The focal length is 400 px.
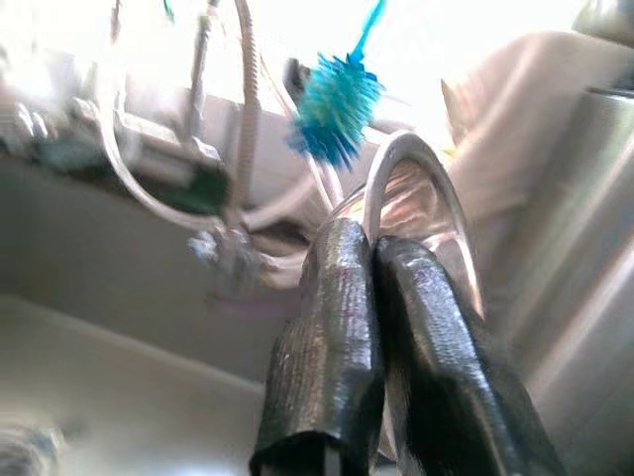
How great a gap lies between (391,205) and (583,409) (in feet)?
0.60

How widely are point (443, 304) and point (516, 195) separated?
270mm

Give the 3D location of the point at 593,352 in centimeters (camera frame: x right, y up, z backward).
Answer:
(15.3, -6.6, -21.2)

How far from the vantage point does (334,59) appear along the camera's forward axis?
0.30 m

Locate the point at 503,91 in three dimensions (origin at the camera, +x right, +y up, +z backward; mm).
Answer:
(139, 104, -285)

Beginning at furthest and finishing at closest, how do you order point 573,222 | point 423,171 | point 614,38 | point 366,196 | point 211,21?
point 211,21, point 614,38, point 573,222, point 423,171, point 366,196

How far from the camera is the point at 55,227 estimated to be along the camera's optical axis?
48.4 cm

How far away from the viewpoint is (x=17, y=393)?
457 mm

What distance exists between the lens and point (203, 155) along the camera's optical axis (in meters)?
0.44

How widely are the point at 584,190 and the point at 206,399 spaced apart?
481 mm

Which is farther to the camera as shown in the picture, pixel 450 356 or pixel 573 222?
pixel 573 222

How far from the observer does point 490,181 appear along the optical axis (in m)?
0.30

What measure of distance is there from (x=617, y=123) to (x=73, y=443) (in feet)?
1.84

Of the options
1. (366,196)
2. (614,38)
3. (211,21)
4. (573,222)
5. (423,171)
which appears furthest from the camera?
(211,21)

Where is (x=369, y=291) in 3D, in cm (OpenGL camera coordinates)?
(0.9, -1.0, -6.7)

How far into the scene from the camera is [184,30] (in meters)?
0.43

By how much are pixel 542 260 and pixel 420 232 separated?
0.11 m

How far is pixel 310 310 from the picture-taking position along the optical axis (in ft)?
0.21

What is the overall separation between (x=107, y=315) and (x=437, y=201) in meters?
0.52

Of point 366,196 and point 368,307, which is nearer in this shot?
point 368,307

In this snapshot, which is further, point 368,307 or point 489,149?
point 489,149

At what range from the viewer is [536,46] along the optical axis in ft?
0.91

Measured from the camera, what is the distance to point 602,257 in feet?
0.66
